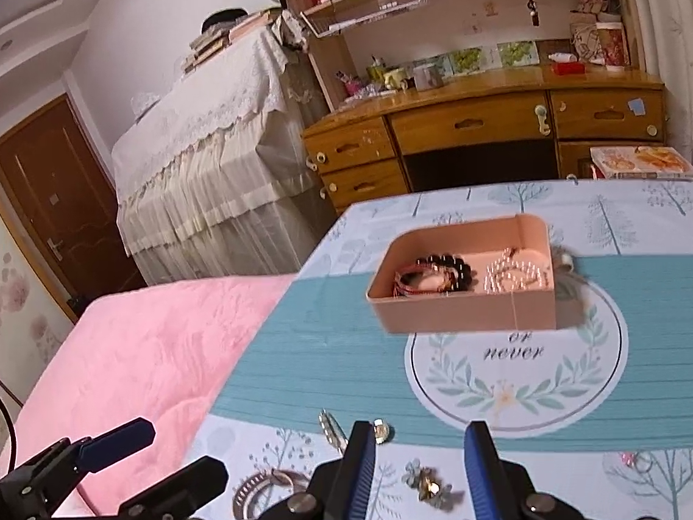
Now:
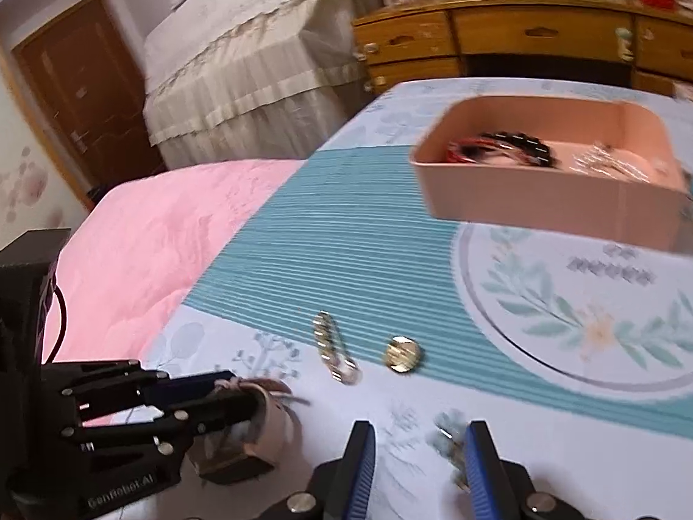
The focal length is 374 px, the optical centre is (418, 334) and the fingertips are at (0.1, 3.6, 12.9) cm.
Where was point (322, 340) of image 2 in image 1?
[326, 430]
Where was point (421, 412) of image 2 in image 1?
[396, 465]
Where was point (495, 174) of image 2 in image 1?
[426, 302]
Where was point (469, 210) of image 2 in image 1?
[412, 326]
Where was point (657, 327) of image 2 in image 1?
[546, 386]
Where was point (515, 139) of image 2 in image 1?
[443, 260]
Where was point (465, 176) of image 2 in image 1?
[406, 306]
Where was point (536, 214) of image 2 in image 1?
[458, 323]
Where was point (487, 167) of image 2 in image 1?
[420, 298]
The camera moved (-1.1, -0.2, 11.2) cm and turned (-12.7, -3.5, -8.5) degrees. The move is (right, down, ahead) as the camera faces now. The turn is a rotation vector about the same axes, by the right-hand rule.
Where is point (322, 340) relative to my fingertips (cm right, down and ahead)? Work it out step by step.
Match in image 1: (326, 430)
Lens distortion: too large to triangulate
Estimated depth ≈ 21.8 cm
Right of the camera ≈ -5.8 cm
Down from the camera ≈ 0.4 cm
From the fingertips = (right, down, depth) - fingertips = (-5.8, 0.4, 21.8) - (0.1, 3.6, 12.9) = (-5.9, -3.2, 8.9) cm
If I closed now, would that point be between the fingertips? no
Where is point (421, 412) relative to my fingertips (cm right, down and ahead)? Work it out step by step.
Match in image 1: (396, 465)
Lens distortion: too large to triangulate
Estimated depth ≈ 17.8 cm
Right of the camera = (x - centre x) * depth / focal length = (421 - 418) * 17.8 / 374 = 0.1 cm
Down from the camera = (y - centre y) * depth / focal length = (412 - 334) * 17.8 / 374 = 3.7 cm
From the fingertips = (right, down, depth) - fingertips = (0.1, 3.7, 17.8) - (0.1, 3.6, 12.9) = (0.0, 0.1, 4.9) cm
If I closed now, would that point be between the fingertips? no
